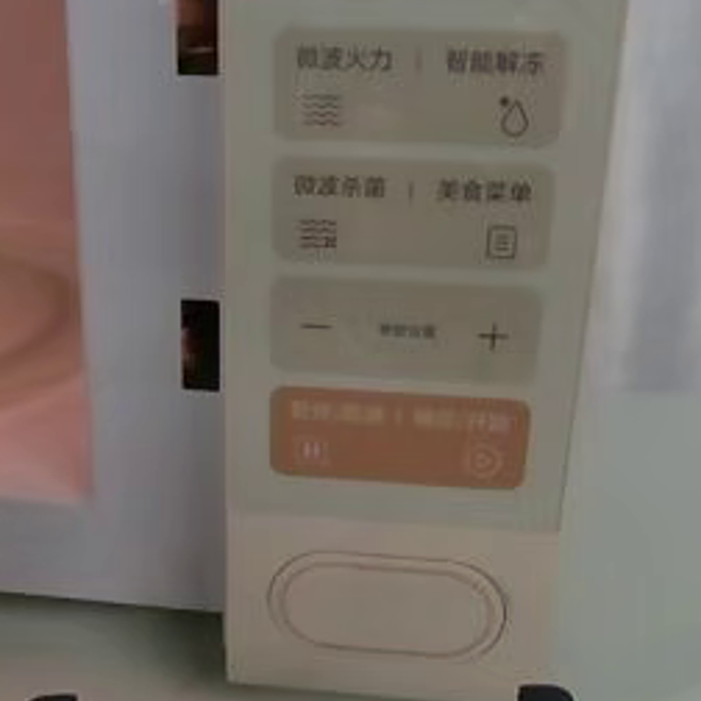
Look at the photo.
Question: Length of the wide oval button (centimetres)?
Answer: close to 5.7 cm

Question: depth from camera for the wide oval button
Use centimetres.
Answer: Approximately 27.1 cm.

